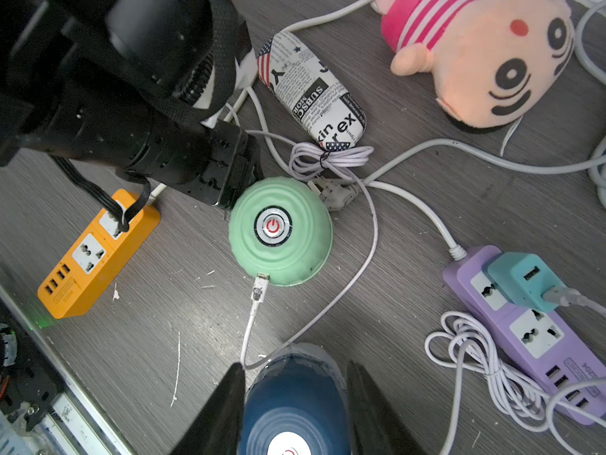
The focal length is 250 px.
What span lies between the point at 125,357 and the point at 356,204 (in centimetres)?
32.7

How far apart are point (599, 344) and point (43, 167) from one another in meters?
0.688

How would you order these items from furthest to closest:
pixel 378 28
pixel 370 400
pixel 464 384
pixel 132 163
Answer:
1. pixel 378 28
2. pixel 464 384
3. pixel 132 163
4. pixel 370 400

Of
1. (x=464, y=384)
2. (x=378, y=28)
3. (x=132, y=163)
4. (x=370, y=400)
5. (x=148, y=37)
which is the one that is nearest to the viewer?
(x=370, y=400)

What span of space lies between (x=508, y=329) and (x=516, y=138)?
191mm

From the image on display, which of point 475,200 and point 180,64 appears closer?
point 180,64

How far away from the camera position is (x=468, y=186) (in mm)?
284

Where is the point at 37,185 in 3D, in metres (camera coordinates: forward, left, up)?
(0.353, 0.374, 0.055)

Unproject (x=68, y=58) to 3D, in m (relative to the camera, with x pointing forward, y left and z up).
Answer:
(0.109, 0.101, 0.068)

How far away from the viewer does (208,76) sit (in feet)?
0.451

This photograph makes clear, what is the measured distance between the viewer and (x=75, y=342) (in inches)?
12.43

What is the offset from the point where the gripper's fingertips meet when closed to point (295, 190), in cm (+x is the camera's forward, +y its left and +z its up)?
(9.5, 0.5, 7.7)

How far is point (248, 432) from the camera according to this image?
0.564ft

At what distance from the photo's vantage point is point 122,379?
0.302 metres

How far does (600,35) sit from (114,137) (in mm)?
478

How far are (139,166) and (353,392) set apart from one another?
0.560ft

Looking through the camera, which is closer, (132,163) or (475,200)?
(132,163)

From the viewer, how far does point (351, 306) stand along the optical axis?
0.923 feet

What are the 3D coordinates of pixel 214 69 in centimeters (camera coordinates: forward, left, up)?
(13.0, 4.5, 7.5)

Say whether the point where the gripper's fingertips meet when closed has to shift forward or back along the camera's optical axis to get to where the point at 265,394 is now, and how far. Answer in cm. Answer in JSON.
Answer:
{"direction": "forward", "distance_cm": 8.5}

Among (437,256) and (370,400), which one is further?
(437,256)

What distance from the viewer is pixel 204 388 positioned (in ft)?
0.948

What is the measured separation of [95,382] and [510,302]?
46.4 centimetres

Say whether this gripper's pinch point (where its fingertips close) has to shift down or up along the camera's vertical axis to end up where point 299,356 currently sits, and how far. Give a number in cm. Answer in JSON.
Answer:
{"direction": "down", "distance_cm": 5.3}

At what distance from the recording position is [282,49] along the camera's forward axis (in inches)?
11.23

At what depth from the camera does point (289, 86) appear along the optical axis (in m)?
0.280

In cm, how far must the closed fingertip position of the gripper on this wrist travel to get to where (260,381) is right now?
12.4
